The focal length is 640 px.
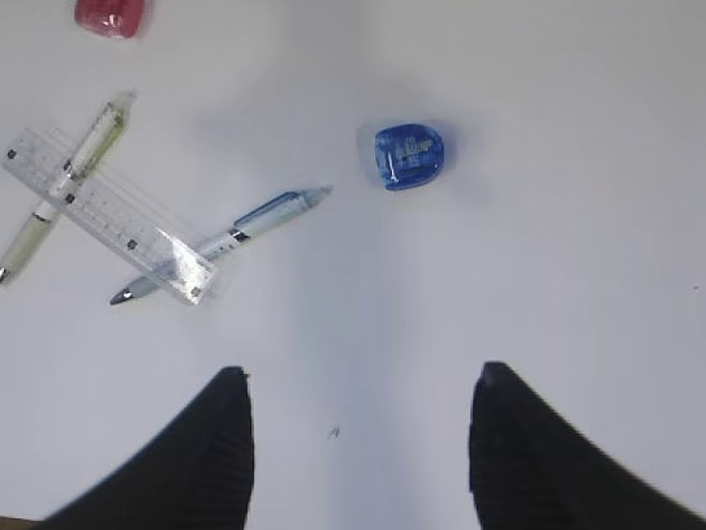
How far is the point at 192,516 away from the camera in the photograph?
0.274 feet

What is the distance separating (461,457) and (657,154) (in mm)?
209

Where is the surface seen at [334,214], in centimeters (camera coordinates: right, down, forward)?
(-1.2, -3.1, 39.1)

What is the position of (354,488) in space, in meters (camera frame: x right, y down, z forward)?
(0.001, 0.133, 0.385)

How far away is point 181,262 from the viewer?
39.8 cm

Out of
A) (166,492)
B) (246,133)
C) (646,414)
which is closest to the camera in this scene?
(166,492)

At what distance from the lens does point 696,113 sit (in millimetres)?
365

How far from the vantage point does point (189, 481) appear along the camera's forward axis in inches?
3.24

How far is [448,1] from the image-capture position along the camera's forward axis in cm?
38.8

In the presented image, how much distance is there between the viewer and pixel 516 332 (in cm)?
37.4

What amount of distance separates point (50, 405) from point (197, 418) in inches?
14.35

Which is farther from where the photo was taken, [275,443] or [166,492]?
[275,443]

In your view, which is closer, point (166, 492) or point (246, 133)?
point (166, 492)

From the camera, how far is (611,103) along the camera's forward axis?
1.220ft

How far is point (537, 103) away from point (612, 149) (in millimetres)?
51

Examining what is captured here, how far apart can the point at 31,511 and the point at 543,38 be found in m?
0.430

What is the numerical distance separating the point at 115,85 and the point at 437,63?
0.677ft

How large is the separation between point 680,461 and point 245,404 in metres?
0.329

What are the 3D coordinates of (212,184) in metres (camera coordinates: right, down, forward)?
(-0.088, -0.051, 0.403)

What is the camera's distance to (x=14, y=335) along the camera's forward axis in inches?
16.43

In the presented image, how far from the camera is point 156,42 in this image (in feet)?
1.352

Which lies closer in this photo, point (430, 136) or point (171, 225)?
point (430, 136)

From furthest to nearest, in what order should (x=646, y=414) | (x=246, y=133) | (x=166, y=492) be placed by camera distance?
1. (x=246, y=133)
2. (x=646, y=414)
3. (x=166, y=492)
